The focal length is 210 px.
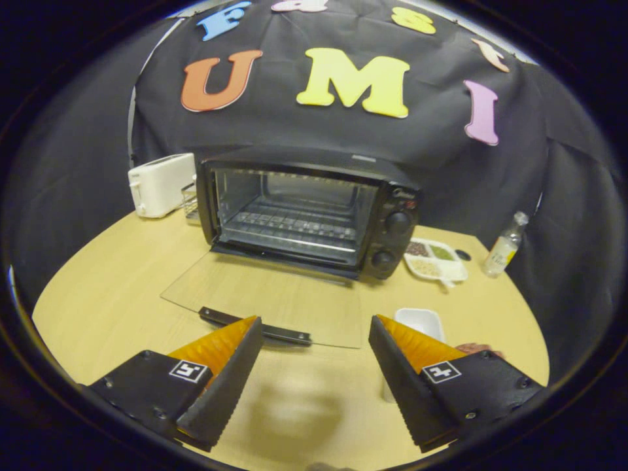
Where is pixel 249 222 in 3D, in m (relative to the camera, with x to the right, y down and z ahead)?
(-0.130, -0.031, 0.410)

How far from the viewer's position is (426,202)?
655 millimetres

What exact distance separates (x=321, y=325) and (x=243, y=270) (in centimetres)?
17.9

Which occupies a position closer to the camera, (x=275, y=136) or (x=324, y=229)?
(x=324, y=229)

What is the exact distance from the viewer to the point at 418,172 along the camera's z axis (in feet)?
1.993

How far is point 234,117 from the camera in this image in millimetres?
562

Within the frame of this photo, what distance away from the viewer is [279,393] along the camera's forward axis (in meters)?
0.162

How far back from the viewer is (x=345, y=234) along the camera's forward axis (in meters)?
0.415

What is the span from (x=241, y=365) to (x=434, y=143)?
2.516ft

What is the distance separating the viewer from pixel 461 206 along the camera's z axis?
2.098ft

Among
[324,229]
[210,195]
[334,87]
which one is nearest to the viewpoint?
[210,195]

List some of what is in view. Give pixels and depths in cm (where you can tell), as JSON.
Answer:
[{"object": "small wire rack", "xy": [190, 201]}, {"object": "dark bar", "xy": [284, 334]}, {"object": "toaster oven", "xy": [307, 213], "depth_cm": 48.6}, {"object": "white dish", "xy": [420, 322], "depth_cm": 24.4}, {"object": "small bottle", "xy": [505, 246]}, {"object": "pop-up toaster", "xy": [161, 184], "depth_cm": 43.8}]

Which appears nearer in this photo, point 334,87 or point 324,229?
point 324,229

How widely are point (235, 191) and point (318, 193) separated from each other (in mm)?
213

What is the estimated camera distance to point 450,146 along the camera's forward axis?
1.770 feet

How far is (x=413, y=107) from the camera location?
0.503m

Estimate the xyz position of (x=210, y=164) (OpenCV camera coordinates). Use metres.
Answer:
(-0.165, -0.129, 0.287)

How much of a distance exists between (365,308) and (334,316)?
54mm
